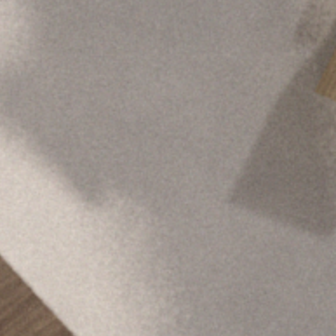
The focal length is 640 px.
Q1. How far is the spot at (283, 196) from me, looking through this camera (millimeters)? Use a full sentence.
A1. The distance between the lens and the spot at (283, 196) is 248 millimeters.

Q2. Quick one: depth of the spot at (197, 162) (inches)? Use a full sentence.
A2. The spot at (197, 162) sits 9.5 inches from the camera.

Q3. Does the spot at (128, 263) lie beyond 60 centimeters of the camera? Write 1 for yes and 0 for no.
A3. 0

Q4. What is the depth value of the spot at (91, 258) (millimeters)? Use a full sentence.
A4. The estimated depth of the spot at (91, 258) from the camera is 247 millimeters.

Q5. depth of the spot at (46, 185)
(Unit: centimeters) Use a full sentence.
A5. In camera coordinates, the spot at (46, 185) has a depth of 23.8 centimeters.

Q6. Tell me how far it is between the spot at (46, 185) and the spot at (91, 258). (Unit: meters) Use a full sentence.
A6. From the spot at (46, 185) to the spot at (91, 258) it is 0.034 meters.

